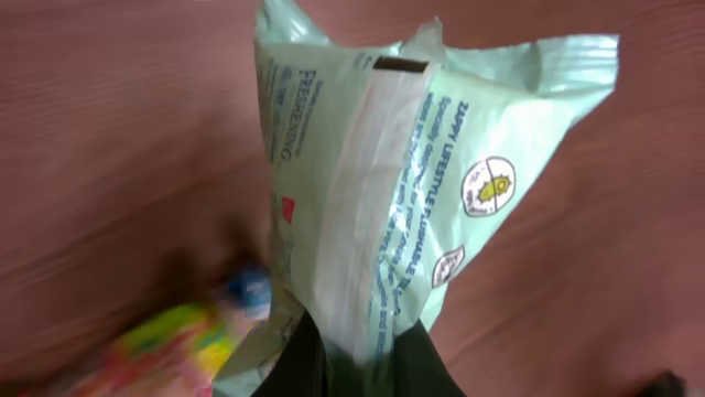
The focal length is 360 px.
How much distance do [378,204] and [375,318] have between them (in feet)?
0.078

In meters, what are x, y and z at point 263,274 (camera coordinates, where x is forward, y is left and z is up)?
(0.282, 0.071, -0.058)

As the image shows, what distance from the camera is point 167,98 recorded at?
0.261 meters

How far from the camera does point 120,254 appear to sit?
0.267 metres

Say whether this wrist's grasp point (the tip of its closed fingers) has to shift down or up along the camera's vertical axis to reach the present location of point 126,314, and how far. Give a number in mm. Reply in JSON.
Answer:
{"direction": "down", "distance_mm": 55}

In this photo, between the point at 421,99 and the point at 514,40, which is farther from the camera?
the point at 514,40

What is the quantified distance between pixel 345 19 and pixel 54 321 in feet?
1.051

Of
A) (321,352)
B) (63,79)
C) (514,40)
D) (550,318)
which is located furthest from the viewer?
(550,318)

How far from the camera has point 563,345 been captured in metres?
0.430

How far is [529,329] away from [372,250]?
0.411 metres

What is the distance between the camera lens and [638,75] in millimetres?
400

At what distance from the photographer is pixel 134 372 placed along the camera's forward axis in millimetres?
243

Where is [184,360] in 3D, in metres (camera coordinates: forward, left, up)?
(0.260, 0.125, -0.117)

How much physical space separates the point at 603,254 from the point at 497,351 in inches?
6.92

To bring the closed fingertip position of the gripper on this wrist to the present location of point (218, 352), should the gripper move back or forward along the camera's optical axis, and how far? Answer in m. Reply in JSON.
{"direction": "forward", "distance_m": 0.180}

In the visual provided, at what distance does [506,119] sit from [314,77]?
4.1 cm

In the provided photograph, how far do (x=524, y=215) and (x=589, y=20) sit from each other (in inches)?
8.39

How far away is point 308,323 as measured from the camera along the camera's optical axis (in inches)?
3.17

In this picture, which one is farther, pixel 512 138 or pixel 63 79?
pixel 63 79

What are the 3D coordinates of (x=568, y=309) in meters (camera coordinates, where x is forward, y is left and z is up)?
(0.423, -0.255, -0.130)

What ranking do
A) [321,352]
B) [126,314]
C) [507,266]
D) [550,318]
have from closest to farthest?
[321,352] < [126,314] < [507,266] < [550,318]

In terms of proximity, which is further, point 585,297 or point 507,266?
point 585,297

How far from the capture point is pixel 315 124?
0.076m

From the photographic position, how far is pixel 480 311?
0.381 m

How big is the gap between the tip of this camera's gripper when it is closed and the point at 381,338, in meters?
0.022

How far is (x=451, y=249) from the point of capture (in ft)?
0.261

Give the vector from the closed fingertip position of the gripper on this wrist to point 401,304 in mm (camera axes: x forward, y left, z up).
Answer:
(-18, -11, 11)
